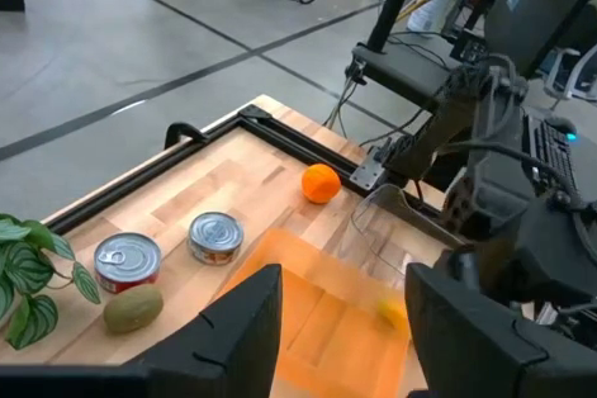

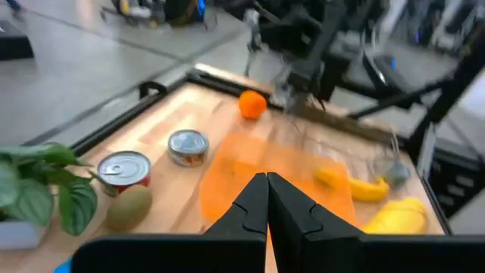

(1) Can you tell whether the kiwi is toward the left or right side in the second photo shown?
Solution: left
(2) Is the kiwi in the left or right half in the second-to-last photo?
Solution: left
